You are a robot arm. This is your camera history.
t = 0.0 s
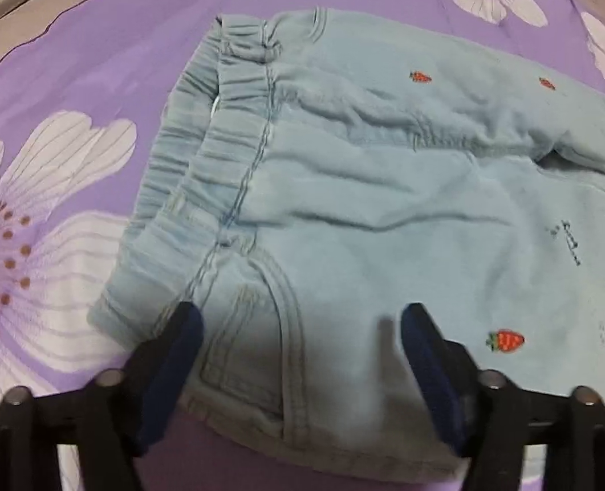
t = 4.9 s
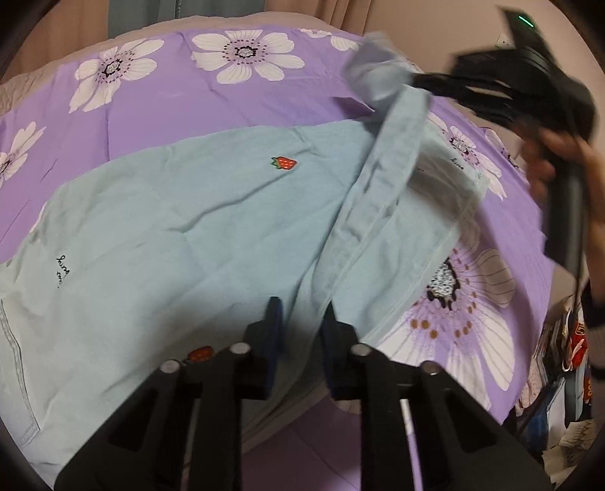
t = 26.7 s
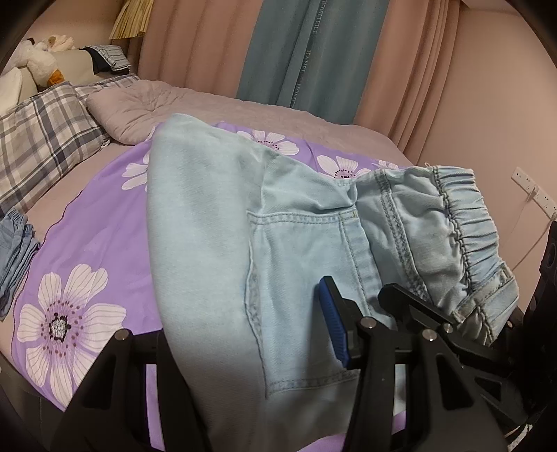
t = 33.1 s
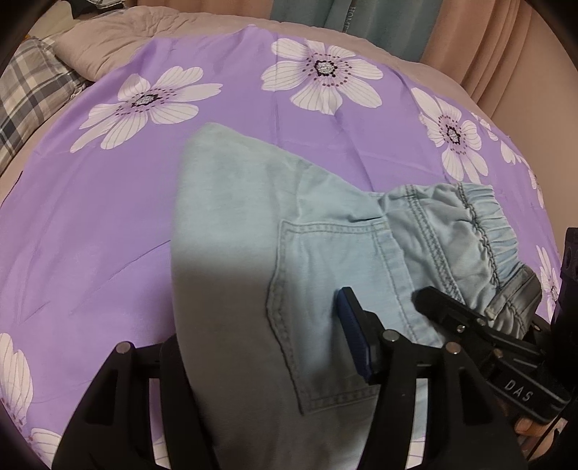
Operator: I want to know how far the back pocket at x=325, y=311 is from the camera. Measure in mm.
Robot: approx. 111mm
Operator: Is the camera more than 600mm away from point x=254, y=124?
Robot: no
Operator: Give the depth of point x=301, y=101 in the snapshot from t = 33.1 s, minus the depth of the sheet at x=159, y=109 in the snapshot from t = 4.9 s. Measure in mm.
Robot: 88mm
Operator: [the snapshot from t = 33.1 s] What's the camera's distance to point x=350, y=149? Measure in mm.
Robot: approx. 240mm
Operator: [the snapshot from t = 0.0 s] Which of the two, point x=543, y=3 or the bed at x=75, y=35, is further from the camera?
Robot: point x=543, y=3
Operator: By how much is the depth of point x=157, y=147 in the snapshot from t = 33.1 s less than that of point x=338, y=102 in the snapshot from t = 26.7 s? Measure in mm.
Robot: 1013mm
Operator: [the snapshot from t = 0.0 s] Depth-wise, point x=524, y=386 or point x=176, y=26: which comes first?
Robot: point x=524, y=386
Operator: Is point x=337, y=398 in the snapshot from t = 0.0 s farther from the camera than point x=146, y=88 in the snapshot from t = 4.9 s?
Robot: no
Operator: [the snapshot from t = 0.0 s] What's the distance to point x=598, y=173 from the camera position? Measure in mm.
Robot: approx. 201mm
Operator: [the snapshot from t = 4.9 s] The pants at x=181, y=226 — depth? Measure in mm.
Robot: approx. 144mm
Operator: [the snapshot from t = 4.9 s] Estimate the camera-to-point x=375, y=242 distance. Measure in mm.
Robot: approx. 170mm
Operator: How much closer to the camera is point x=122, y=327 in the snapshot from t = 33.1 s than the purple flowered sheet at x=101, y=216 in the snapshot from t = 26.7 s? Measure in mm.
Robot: 237mm
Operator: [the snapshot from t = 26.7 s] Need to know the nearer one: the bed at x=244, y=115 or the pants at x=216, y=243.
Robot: the pants
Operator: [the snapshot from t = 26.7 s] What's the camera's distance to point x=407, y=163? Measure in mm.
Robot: approx. 1027mm
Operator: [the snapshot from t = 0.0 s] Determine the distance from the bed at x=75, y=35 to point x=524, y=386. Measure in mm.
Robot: approx. 410mm
